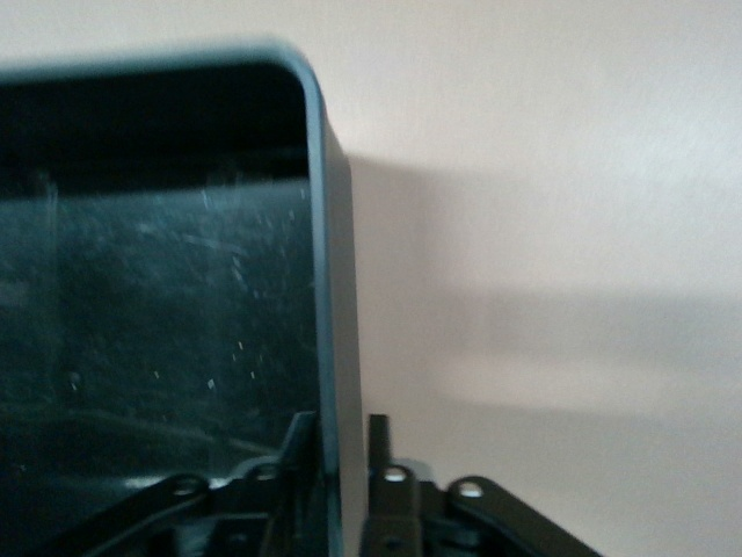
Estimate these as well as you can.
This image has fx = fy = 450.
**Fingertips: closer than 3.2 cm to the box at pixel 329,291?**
No

